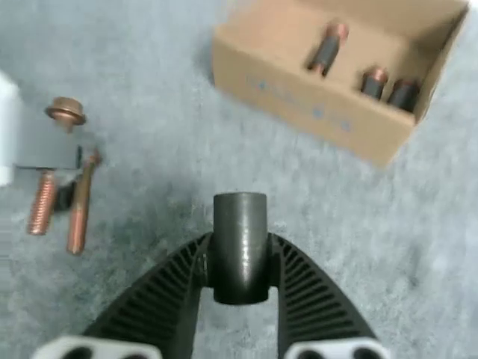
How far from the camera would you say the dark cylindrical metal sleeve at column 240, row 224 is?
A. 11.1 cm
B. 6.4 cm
A
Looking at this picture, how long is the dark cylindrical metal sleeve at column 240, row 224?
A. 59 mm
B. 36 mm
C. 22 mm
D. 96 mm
B
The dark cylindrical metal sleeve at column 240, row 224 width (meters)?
0.019 m
